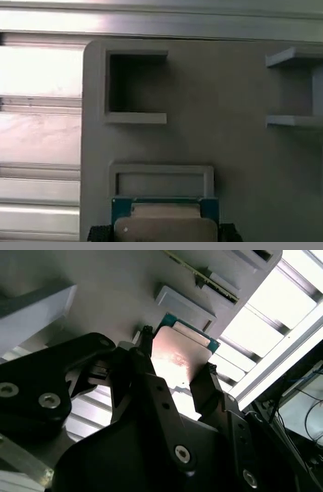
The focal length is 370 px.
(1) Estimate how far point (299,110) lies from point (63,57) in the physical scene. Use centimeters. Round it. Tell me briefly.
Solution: Measured point to point, point (63,57) and point (299,110) are 14 centimeters apart.
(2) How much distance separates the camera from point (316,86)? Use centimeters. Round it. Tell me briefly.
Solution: The camera sees point (316,86) at a depth of 22 centimeters.
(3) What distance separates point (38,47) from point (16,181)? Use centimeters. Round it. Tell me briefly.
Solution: Taking depth into account, point (38,47) and point (16,181) are 8 centimeters apart.
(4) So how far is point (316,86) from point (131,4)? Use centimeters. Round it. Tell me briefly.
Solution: As the crow flies, point (316,86) to point (131,4) is 12 centimeters.
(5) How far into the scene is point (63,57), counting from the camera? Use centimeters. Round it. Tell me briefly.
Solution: In this image, the depth of point (63,57) is roughly 22 centimeters.
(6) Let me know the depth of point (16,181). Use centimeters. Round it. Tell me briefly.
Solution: The depth of point (16,181) is 22 centimeters.
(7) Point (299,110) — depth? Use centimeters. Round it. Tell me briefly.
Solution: From the lens, point (299,110) is about 22 centimeters away.
